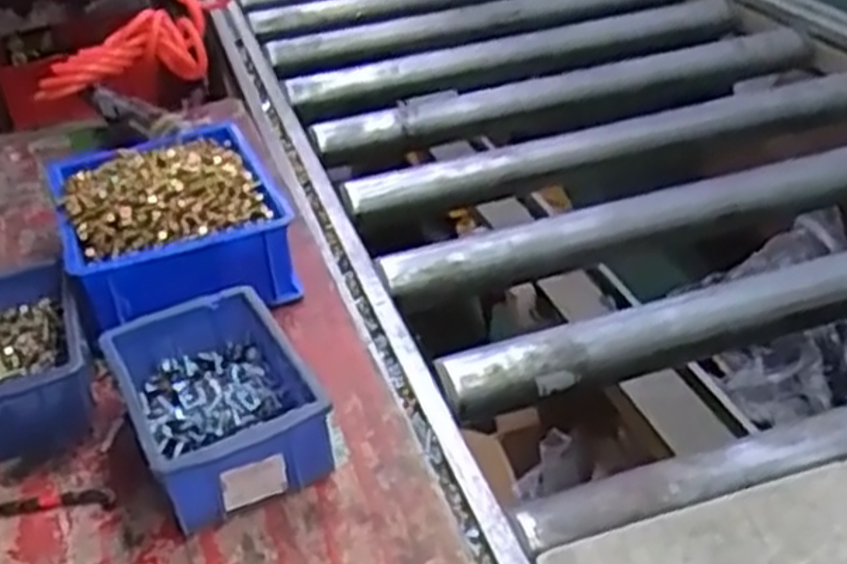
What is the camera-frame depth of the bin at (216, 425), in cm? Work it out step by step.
Edges: (185, 302), (265, 499)
True size across the view: about 12.1 cm
Apparent size = sqrt((265 - 185)^2 + (499 - 302)^2) = 213 px
Focal length: about 990 px
Distance = focal length * true size / apparent size = 990 * 12.1 / 213 = 56.2 cm
